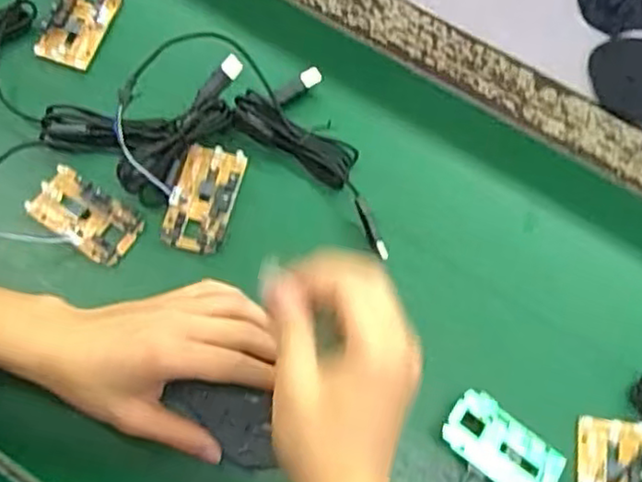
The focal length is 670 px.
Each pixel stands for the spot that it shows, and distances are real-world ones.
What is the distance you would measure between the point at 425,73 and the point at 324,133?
103mm

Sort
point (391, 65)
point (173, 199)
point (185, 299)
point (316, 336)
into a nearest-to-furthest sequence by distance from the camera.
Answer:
point (316, 336), point (185, 299), point (173, 199), point (391, 65)

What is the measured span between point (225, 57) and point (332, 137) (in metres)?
0.099

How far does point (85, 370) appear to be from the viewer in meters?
0.401

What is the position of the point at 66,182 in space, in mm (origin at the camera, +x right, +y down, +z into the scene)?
(-190, -44, 503)

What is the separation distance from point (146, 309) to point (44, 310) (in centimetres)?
6.6

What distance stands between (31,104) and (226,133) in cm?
16.2

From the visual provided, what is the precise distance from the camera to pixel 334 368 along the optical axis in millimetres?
342

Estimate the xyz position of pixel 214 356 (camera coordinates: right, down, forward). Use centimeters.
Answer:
(-6.6, 7.2, 41.3)

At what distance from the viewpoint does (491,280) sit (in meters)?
0.479

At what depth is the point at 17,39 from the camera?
0.546m

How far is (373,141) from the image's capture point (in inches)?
20.11

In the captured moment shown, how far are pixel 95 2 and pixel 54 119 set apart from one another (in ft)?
0.377

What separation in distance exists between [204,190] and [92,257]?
3.70 inches

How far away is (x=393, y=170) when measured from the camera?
0.504 meters

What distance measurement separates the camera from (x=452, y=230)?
1.612ft

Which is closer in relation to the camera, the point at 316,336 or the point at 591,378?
the point at 316,336

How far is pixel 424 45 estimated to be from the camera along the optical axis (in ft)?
1.799

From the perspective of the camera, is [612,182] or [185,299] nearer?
[185,299]

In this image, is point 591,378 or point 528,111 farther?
point 528,111

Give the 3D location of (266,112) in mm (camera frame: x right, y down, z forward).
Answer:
(-40, -94, 501)

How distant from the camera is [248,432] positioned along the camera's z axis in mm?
441

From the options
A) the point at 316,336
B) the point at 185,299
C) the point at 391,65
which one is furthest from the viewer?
the point at 391,65
